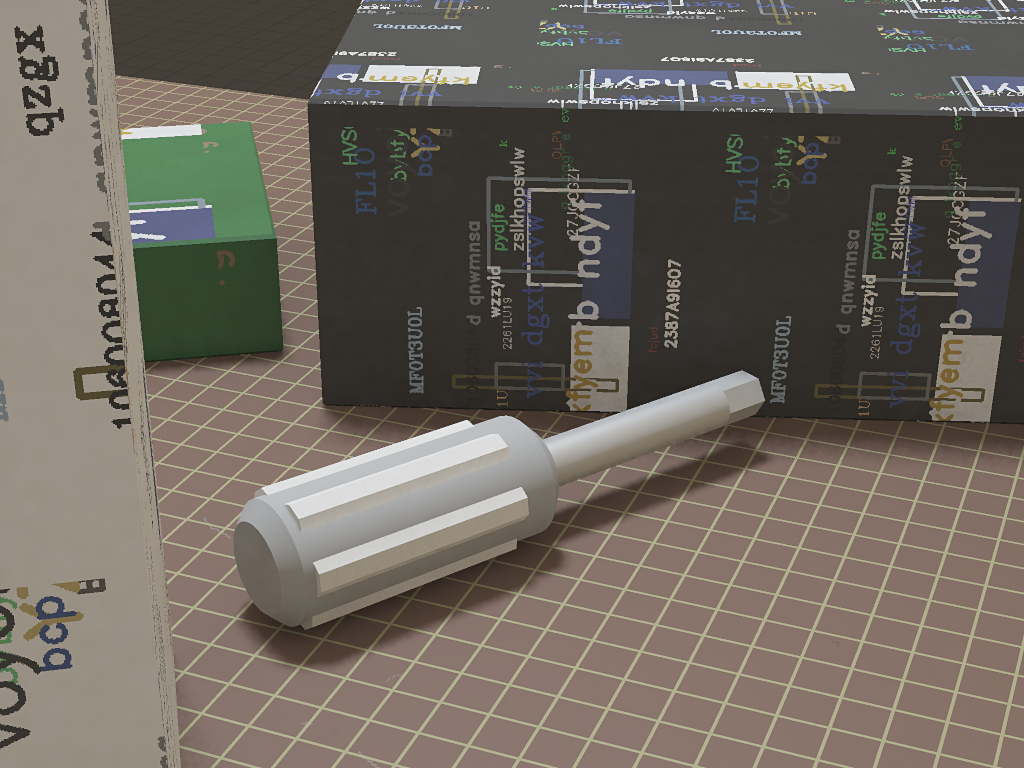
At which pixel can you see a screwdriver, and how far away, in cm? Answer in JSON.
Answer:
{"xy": [443, 501], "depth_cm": 29.3}

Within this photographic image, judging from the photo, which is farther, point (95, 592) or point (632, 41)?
point (632, 41)

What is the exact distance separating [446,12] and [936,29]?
0.111 meters

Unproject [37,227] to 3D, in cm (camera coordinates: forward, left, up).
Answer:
(15.6, 4.3, 1.4)

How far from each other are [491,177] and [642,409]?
0.055m

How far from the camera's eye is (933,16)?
394 mm

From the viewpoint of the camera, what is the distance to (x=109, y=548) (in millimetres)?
172

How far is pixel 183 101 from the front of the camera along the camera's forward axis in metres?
0.560

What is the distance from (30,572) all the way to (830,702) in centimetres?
14.5

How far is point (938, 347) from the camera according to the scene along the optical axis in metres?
0.351

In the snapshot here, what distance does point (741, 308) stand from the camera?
35.0 centimetres

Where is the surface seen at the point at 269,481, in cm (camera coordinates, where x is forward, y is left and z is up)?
(33.6, 4.7, -1.9)

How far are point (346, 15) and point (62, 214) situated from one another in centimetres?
320.9

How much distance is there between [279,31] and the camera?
317.2cm

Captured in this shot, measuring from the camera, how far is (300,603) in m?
0.280

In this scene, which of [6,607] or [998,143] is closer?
[6,607]

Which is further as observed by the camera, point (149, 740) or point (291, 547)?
point (291, 547)

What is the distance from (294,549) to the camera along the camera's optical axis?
27.8 cm
